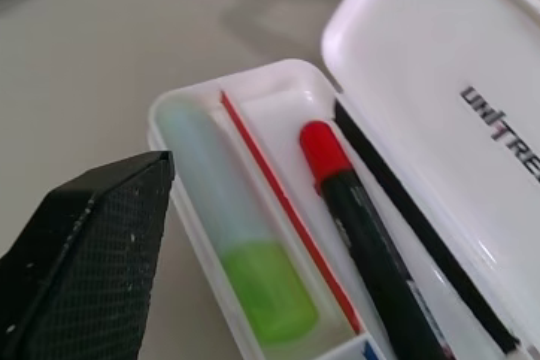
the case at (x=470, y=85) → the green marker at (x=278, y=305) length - 106 millimetres
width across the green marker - 25 millimetres
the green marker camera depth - 200 millimetres
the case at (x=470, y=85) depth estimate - 221 millimetres
